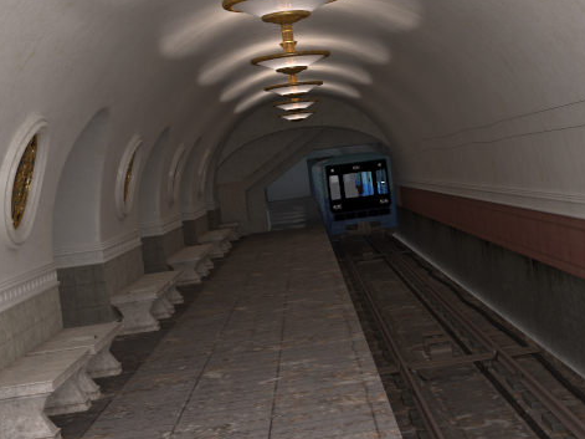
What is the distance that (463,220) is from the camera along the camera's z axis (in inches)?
813

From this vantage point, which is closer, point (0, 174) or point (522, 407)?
point (0, 174)

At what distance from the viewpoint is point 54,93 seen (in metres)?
10.4

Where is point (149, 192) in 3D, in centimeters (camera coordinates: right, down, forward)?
(-259, -51, 2058)

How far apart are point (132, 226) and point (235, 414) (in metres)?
8.74

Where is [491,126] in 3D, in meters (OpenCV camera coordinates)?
(2.82, -1.32, 15.41)

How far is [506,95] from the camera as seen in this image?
13.3 meters

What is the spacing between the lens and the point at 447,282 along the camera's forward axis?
23446mm

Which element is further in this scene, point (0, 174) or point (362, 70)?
point (362, 70)

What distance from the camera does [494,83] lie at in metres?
13.5

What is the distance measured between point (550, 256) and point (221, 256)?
14.2 metres

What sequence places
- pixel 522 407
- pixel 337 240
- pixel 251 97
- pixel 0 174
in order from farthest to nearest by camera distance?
pixel 337 240
pixel 251 97
pixel 522 407
pixel 0 174

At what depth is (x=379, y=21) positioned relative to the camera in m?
15.0

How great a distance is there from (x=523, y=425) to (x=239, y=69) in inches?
415

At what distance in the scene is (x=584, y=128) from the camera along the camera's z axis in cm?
1056

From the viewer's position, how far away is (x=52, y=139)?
1120 centimetres

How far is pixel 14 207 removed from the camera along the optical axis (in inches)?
421

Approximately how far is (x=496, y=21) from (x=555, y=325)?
188 inches

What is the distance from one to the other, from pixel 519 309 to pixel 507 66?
5384mm

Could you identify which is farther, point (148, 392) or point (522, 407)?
point (522, 407)

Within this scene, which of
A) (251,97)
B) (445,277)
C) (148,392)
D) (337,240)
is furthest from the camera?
(337,240)

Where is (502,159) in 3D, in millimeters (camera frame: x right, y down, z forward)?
(2995, -847, 15519)

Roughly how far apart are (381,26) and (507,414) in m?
5.92
